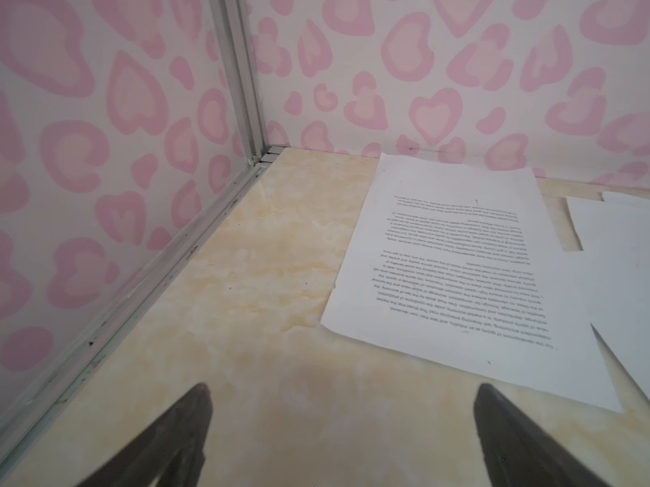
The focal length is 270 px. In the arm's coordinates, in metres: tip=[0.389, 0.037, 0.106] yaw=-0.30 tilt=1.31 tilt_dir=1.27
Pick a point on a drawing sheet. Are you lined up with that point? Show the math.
Drawing sheet: at (608, 224)
Where the gripper would land, going straight down: (338, 471)
Offset right in the image ~ 0.305 m
Offset up in the image ~ 0.203 m
Image right, in the arm's axes = (cos(yaw), sin(yaw)) = (cos(-0.30), sin(-0.30)) = (0.955, -0.296)
Image up, in the arm's axes = (-sin(yaw), cos(yaw)) = (0.296, 0.955)
Move = offset right * image right + offset up * image up = 0.305 * (0.955, -0.296) + 0.203 * (0.296, 0.955) = (0.351, 0.104) m
Target = tip + move = (0.389, 0.037) + (0.351, 0.104) = (0.740, 0.141) m
Distance to move = sqrt(0.351**2 + 0.104**2) = 0.366 m
Lined up (within 0.02 m)? 0.366 >= 0.02, so no
